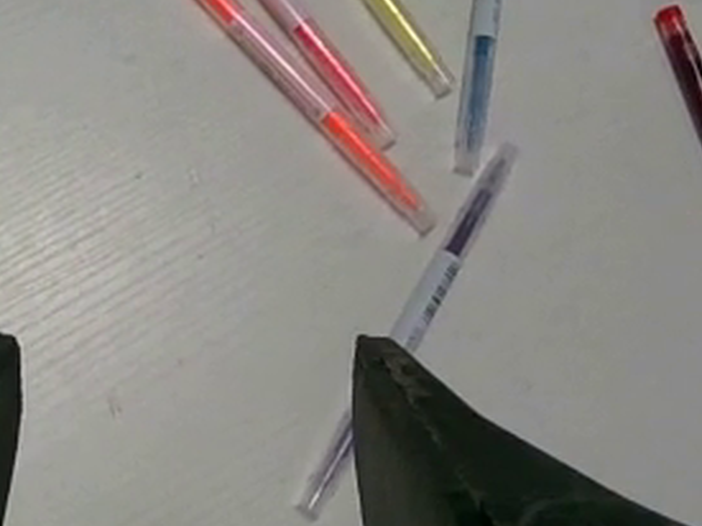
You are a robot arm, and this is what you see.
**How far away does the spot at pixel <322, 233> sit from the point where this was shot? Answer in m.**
Somewhere near 0.353 m.

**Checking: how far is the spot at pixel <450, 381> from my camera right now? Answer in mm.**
The camera is 355 mm from the spot at pixel <450, 381>.

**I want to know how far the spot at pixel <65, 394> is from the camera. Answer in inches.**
That's 12.2 in.

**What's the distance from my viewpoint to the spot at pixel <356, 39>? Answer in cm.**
The spot at pixel <356, 39> sits about 37.8 cm away.

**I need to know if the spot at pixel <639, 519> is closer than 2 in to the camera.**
nope

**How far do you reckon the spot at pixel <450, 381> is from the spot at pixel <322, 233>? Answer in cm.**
Best guess: 6.7 cm.

